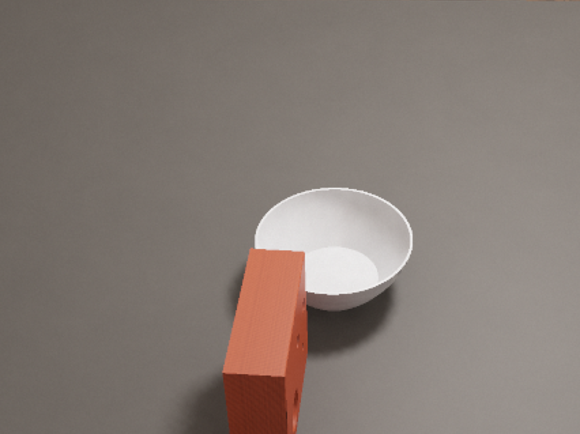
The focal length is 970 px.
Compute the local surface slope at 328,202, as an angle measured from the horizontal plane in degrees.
68
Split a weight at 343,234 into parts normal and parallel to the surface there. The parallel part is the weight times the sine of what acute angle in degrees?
52
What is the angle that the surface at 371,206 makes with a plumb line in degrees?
20
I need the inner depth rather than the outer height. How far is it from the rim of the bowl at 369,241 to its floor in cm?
3.6
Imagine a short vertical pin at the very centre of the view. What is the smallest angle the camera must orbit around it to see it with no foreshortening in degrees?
41
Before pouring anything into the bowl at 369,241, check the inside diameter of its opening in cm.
10.0
